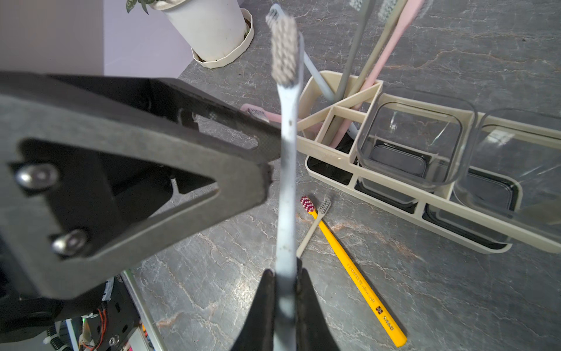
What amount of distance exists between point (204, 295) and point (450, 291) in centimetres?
30.2

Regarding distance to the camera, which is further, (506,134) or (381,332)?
(381,332)

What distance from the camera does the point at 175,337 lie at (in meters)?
0.275

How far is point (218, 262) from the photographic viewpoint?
293 millimetres

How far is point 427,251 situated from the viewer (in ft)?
0.734

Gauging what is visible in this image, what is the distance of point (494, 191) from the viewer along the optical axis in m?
0.213

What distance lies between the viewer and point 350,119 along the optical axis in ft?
0.631

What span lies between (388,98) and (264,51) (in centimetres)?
32.2

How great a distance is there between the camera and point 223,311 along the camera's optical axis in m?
0.267

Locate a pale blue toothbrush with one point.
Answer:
[286,170]

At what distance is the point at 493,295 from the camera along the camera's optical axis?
19.6cm

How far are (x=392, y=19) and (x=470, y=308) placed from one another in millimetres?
262

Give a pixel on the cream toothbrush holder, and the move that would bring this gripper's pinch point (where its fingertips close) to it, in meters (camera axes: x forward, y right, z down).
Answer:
(339, 109), offset (0.095, 0.056, -0.106)

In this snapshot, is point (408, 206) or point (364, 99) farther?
point (408, 206)

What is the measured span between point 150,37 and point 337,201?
0.522 meters

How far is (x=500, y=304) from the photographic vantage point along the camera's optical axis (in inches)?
7.57

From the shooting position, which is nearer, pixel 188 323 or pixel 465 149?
pixel 465 149

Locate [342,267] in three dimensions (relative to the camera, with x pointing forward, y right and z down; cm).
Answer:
(24.3, 7.6, 11.1)

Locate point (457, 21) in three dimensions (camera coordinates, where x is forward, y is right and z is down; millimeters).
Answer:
(311, 279, -220)
